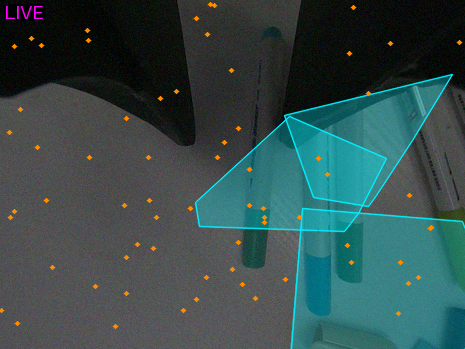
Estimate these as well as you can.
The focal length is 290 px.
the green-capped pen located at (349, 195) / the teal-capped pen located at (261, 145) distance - 0.052 meters
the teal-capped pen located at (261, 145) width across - 0.013 meters
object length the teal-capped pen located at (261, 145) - 0.124 meters
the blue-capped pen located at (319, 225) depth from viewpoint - 0.144 meters
